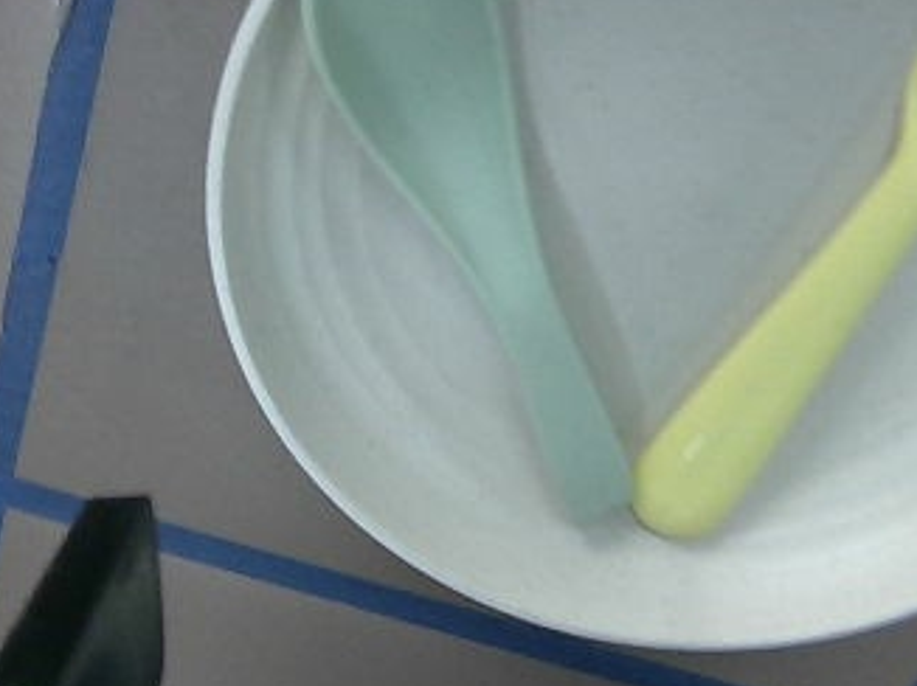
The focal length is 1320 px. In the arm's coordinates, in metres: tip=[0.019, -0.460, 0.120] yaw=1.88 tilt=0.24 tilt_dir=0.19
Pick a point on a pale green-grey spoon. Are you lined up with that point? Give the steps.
Pale green-grey spoon: at (465, 186)
Going straight down, the gripper lands at: (537, 133)
Gap right in the picture ~ -0.014 m
Gap up in the picture ~ -0.007 m
Picture right, in the arm's axes = (cos(yaw), sin(yaw)) = (cos(1.88), sin(1.88)) = (-0.304, 0.953)
Picture up, in the arm's axes = (-sin(yaw), cos(yaw)) = (-0.953, -0.304)
Move = gap right * picture right + gap up * picture up = -0.014 * (-0.304, 0.953) + (-0.007) * (-0.953, -0.304) = (0.011, -0.011) m
Goal = tip + move = (0.019, -0.460) + (0.011, -0.011) = (0.030, -0.471) m
Length of the move = sqrt(0.011**2 + (-0.011)**2) = 0.016 m
Lined up (within 0.02 m)? 0.016 < 0.02, so yes
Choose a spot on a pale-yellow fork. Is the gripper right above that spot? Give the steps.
Pale-yellow fork: at (898, 240)
Going straight down, the gripper lands at: (537, 133)
Gap right in the picture ~ 0.073 m
Gap up in the picture ~ -0.019 m
Picture right, in the arm's axes = (cos(yaw), sin(yaw)) = (cos(1.88), sin(1.88)) = (-0.304, 0.953)
Picture up, in the arm's axes = (-sin(yaw), cos(yaw)) = (-0.953, -0.304)
Move = gap right * picture right + gap up * picture up = 0.073 * (-0.304, 0.953) + (-0.019) * (-0.953, -0.304) = (-0.004, 0.075) m
Goal = tip + move = (0.019, -0.460) + (-0.004, 0.075) = (0.015, -0.385) m
Length of the move = sqrt((-0.004)**2 + 0.075**2) = 0.075 m
Lined up (within 0.02 m)? 0.075 >= 0.02, so no
